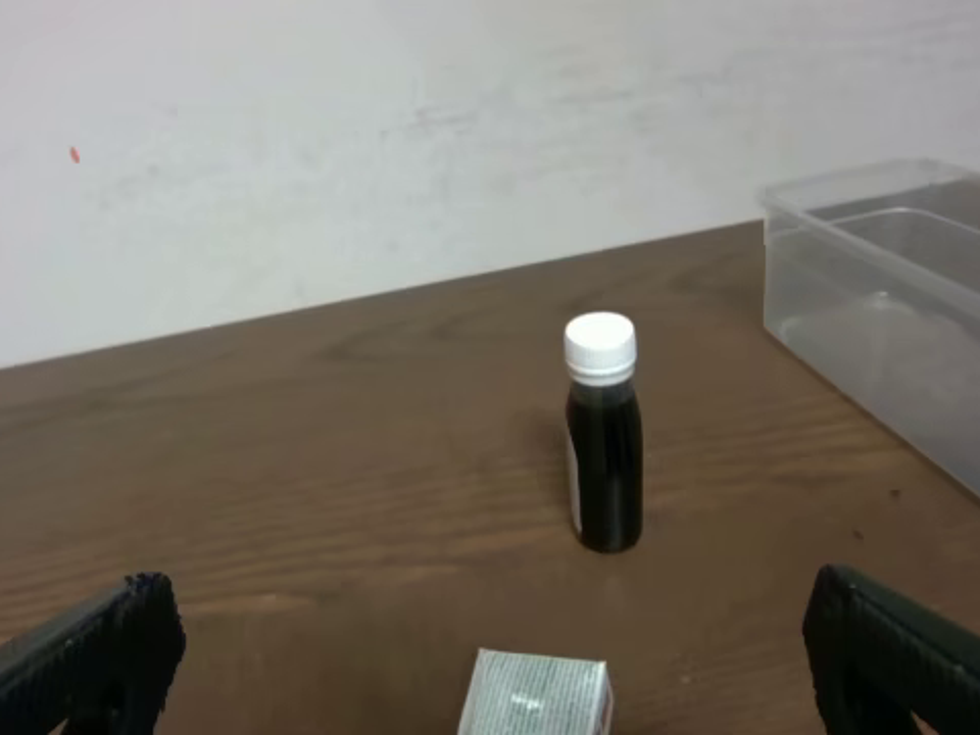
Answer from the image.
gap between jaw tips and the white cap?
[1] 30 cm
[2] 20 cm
2
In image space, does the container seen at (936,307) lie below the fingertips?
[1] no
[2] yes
1
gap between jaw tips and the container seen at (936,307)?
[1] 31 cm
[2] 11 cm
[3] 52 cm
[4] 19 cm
1
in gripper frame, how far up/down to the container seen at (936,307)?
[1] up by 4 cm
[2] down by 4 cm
2
